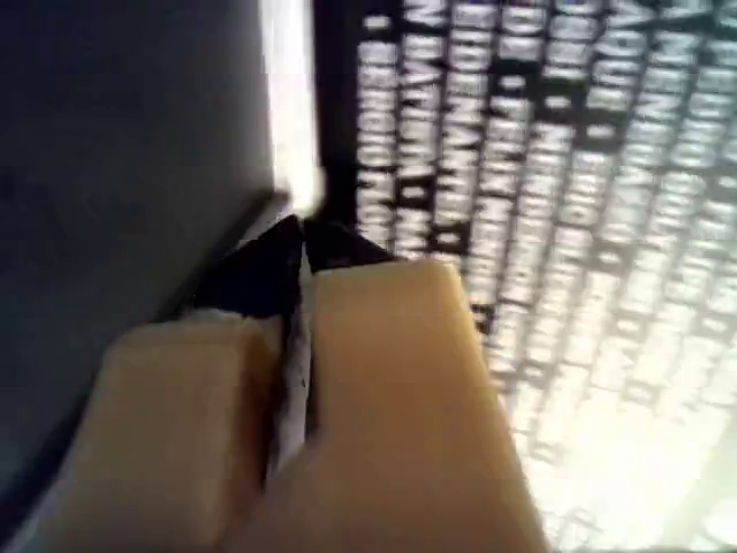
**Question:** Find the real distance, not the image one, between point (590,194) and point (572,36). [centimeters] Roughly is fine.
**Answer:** It's about 16 cm.

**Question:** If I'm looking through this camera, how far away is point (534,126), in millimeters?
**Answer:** It's about 579 mm away.

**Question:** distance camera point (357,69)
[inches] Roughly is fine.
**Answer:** About 23 in from the camera.

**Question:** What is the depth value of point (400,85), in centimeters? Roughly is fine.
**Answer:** About 59 cm.

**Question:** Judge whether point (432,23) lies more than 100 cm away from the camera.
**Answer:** no

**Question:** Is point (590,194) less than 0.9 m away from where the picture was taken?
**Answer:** yes

